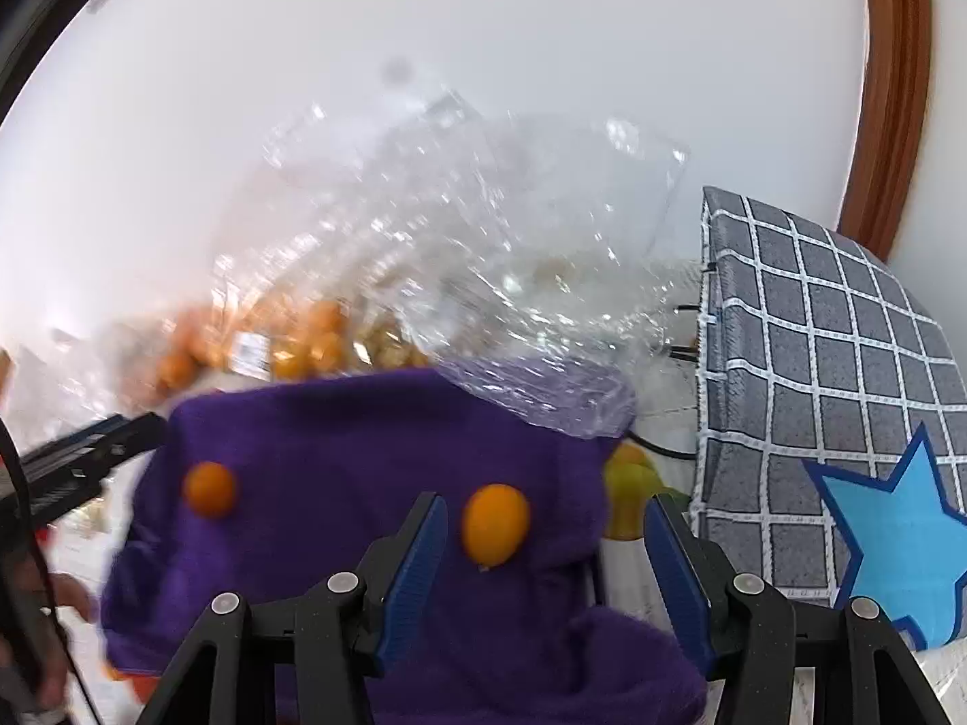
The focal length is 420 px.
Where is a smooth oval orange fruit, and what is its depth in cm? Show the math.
Pixel: (497, 513)
Edge pixels: (461, 525), (529, 525)
Size in the image = 529 − 461 = 68 px
Actual size ≈ 3.3 cm
Distance from the camera = focal length × actual size ÷ size in the image = 420 × 3.3 ÷ 68 = 20.4 cm
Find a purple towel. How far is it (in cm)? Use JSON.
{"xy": [512, 666], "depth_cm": 16.4}
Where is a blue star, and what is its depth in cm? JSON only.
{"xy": [886, 513], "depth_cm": 17.7}
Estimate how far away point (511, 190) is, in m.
0.23
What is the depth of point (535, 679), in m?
0.16
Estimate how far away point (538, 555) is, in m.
0.19
